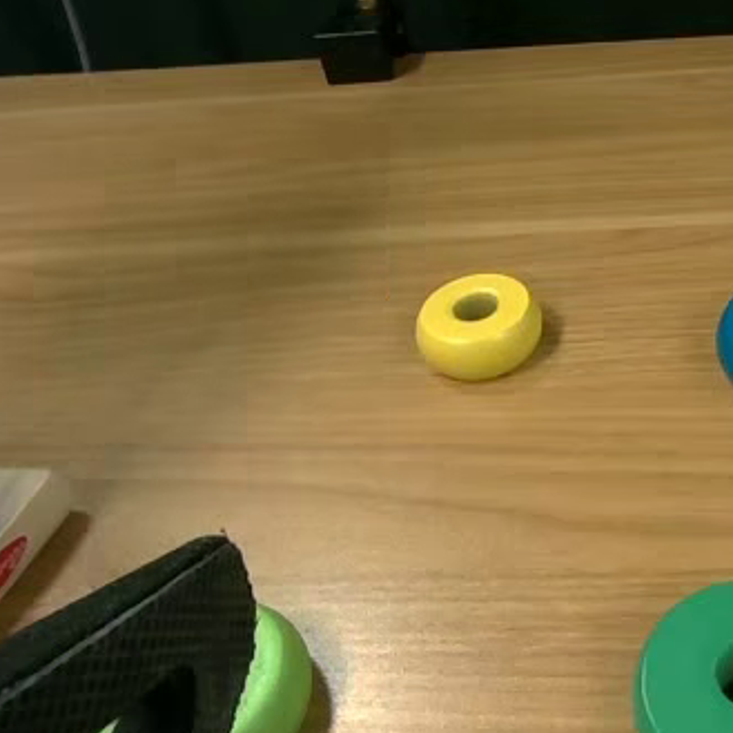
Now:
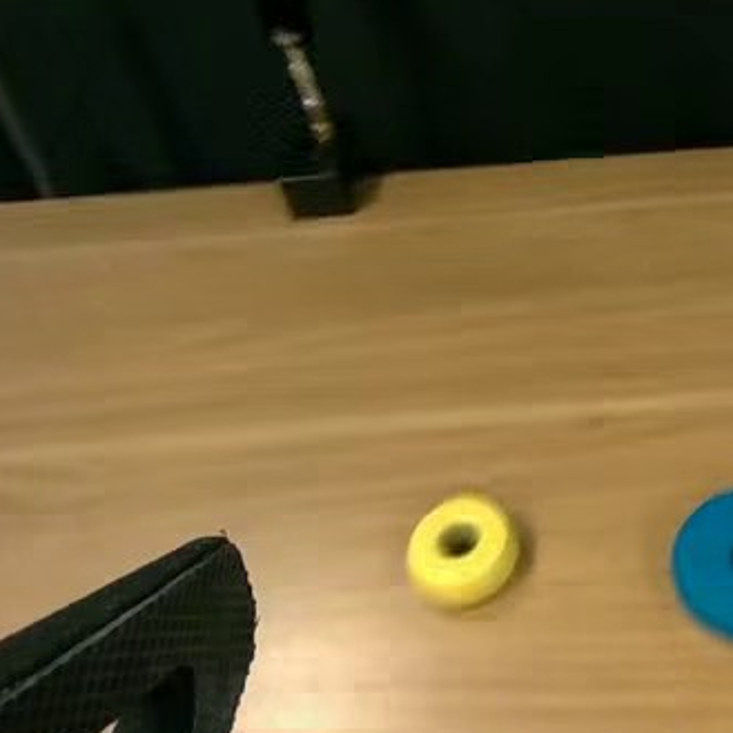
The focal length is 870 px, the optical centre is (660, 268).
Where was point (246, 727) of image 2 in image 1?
[222, 481]
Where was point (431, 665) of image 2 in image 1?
[437, 431]
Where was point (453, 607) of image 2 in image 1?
[465, 377]
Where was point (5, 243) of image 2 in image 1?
[37, 102]
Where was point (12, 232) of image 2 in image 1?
[45, 94]
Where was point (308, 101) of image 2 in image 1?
out of view
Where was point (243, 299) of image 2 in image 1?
[270, 141]
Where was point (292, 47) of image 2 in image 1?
out of view
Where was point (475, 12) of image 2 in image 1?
out of view
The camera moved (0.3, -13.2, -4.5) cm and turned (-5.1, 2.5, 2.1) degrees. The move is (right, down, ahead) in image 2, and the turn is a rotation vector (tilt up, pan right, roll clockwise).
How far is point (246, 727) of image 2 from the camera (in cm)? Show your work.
Match in image 1: (222, 481)
Lens distortion: too large to triangulate
Estimated depth ≈ 34.7 cm
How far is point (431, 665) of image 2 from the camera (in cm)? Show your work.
Match in image 1: (437, 431)
Lens distortion: small
With the camera's turn undone = (437, 431) rotated by (5.1, -2.5, -2.1) degrees = (404, 362)
Shift in y = 362 − 665 = -303 px
Pixels from centre = 362 − 268 = 94 px
Depth = (focal length × move down − pixels from centre × move ahead) ÷ shift = (870 × (-13.2) − 94 × (-4.5)) ÷ (-303) = (-11484 − (-423)) ÷ (-303) = -11061 ÷ (-303) = 36.5 cm
